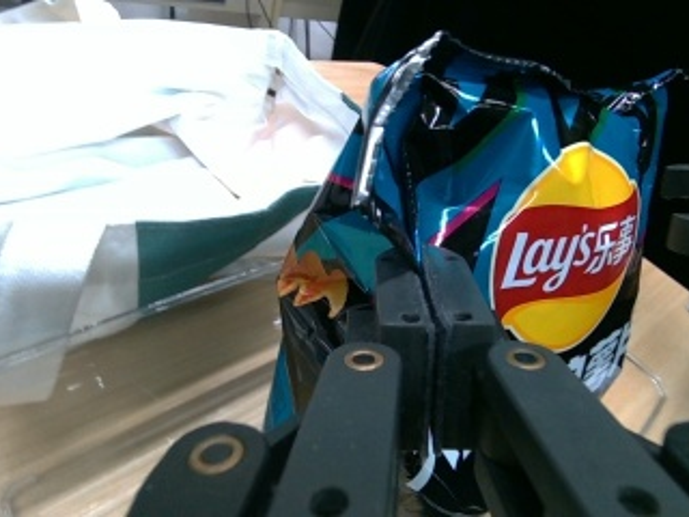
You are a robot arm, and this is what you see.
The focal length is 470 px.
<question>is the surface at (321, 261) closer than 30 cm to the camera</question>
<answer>yes</answer>
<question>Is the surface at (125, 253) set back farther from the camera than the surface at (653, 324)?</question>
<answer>no</answer>
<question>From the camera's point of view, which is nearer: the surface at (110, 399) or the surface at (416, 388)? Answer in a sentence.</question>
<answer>Of the surface at (110, 399) and the surface at (416, 388), the camera is closer to the surface at (416, 388).</answer>
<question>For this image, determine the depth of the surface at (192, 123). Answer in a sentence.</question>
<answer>As far as I can tell, the surface at (192, 123) is 35.7 cm from the camera.</answer>
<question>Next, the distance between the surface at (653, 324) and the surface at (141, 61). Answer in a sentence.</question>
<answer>The distance of the surface at (653, 324) from the surface at (141, 61) is about 46.5 cm.</answer>
